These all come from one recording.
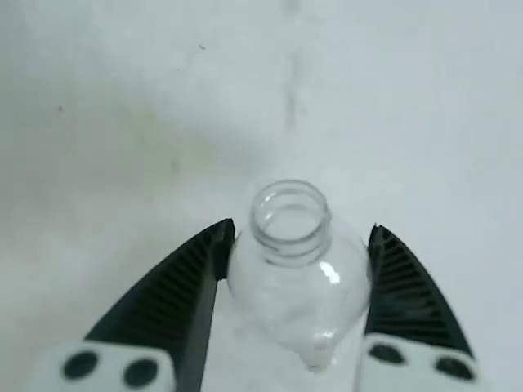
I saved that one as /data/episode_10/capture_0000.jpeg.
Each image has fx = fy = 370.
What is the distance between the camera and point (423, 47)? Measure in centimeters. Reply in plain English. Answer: Looks like 17.2 centimetres.
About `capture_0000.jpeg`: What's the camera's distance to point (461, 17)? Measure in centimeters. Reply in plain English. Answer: Depth: 17.7 centimetres.
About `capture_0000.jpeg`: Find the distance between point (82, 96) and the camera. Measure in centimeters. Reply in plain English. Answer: Point (82, 96) sits about 13.9 centimetres away.
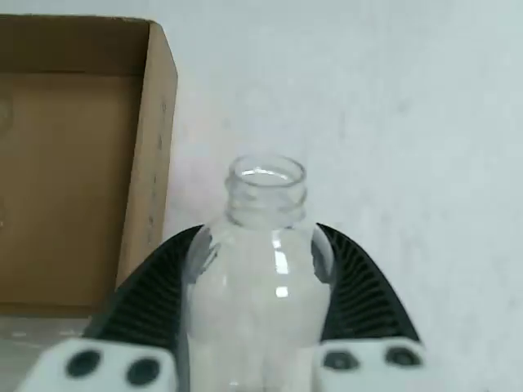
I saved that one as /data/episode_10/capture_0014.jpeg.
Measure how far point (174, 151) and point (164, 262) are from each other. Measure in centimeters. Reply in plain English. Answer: Just about 15.4 centimetres.
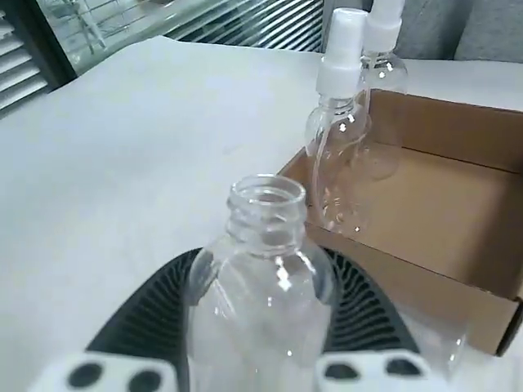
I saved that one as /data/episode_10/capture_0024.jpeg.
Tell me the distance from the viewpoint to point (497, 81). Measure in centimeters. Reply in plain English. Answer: Depth: 37.7 centimetres.
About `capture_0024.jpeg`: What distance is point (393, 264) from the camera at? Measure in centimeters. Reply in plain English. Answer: About 20.2 centimetres.
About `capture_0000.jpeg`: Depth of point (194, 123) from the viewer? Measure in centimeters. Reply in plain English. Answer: That's 15.1 centimetres.
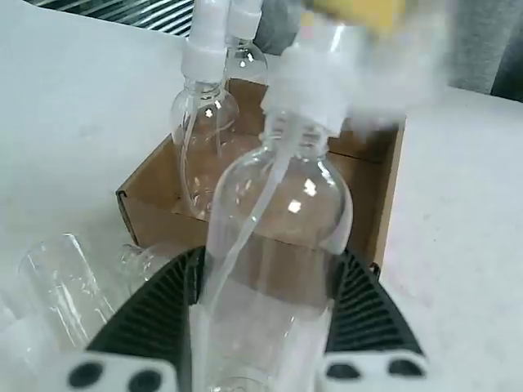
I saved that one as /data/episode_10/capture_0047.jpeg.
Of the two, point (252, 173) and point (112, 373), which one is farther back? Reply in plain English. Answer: Point (252, 173) is deeper.
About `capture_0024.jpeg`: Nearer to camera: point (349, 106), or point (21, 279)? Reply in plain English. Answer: Point (349, 106), by the look of it.
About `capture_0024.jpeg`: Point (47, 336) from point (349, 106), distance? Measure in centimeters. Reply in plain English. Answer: Just about 25.6 centimetres.
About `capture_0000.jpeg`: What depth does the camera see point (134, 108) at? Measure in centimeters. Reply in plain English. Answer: The camera is 14.5 centimetres from point (134, 108).
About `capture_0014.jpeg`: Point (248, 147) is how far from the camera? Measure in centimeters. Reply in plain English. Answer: Maybe 25.4 centimetres.
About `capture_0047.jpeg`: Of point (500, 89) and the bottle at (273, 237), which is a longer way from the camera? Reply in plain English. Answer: Farther: point (500, 89)
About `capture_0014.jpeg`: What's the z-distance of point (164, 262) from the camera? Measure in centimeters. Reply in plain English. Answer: Its depth is about 10.9 centimetres.
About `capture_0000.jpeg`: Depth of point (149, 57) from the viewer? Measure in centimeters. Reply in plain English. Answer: The camera is 14.3 centimetres from point (149, 57).
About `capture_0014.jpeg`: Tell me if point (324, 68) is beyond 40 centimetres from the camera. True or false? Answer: false
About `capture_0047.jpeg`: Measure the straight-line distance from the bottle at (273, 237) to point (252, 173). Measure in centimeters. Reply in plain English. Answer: Approximately 2.0 centimetres.
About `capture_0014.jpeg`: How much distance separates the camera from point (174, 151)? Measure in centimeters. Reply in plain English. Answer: Point (174, 151) sits about 25.1 centimetres away.
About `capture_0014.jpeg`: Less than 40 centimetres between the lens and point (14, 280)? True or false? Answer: true
